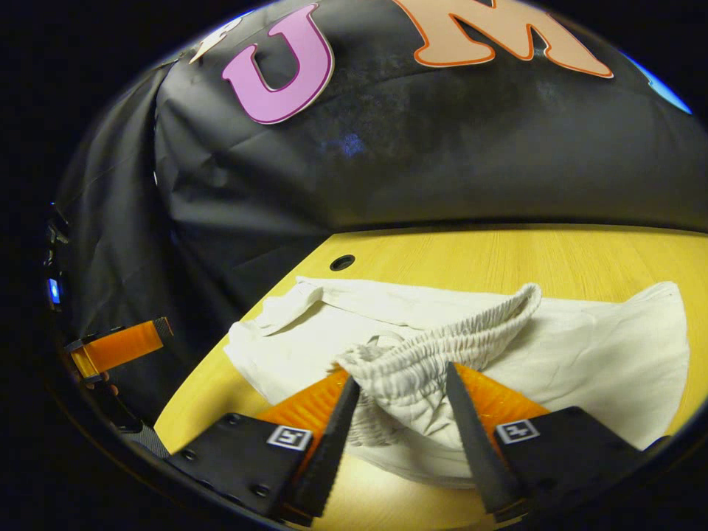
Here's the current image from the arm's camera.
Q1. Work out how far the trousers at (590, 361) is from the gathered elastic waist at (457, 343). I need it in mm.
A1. 136

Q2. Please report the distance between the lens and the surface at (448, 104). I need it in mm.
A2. 250

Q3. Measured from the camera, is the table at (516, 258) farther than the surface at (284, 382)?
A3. yes

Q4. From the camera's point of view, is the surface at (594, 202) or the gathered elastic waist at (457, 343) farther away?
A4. surface at (594, 202)

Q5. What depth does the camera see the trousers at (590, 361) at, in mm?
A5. 107

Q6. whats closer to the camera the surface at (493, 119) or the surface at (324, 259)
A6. surface at (493, 119)

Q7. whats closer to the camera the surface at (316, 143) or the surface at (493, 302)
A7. surface at (493, 302)

